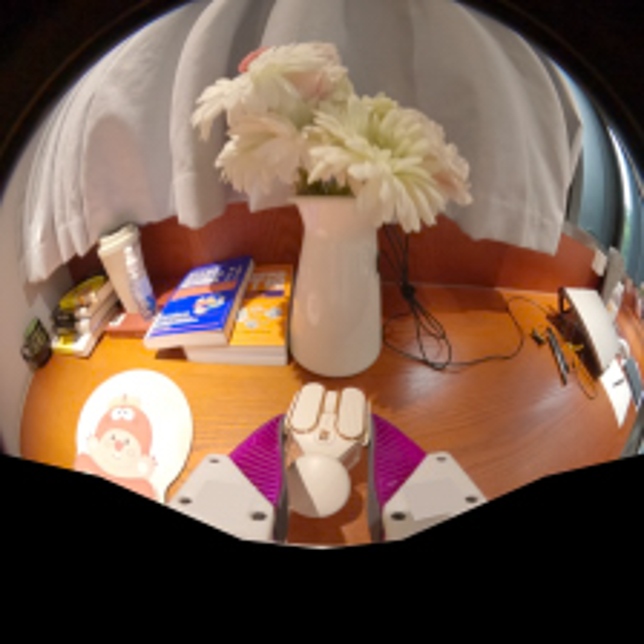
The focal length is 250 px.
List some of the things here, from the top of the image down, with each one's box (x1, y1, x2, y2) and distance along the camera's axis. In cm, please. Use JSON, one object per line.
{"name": "white flower", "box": [308, 95, 469, 233], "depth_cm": 13.0}
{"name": "white flower", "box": [216, 115, 308, 201], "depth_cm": 13.3}
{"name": "white vase", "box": [290, 196, 382, 377], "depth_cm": 26.4}
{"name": "black cable", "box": [382, 224, 523, 371], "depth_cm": 40.5}
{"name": "blue book", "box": [144, 256, 253, 348], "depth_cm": 33.8}
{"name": "yellow book", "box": [184, 264, 293, 365], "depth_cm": 32.7}
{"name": "red book", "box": [104, 310, 152, 339], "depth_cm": 35.7}

